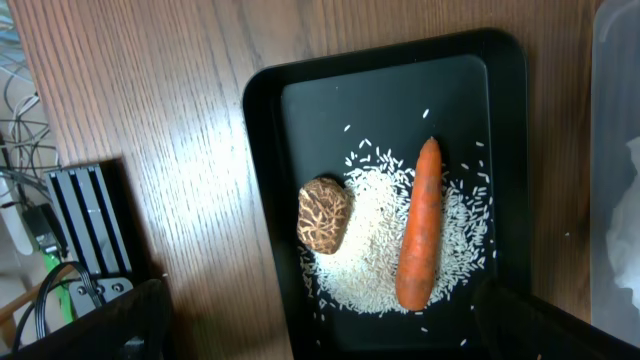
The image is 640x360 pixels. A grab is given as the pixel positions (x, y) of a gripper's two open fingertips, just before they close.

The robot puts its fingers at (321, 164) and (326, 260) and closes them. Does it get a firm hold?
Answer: Yes

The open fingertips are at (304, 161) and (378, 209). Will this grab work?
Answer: No

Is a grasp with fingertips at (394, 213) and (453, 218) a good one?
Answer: Yes

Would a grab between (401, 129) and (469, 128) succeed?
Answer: No

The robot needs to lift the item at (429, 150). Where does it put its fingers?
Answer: [[390, 220], [454, 228]]

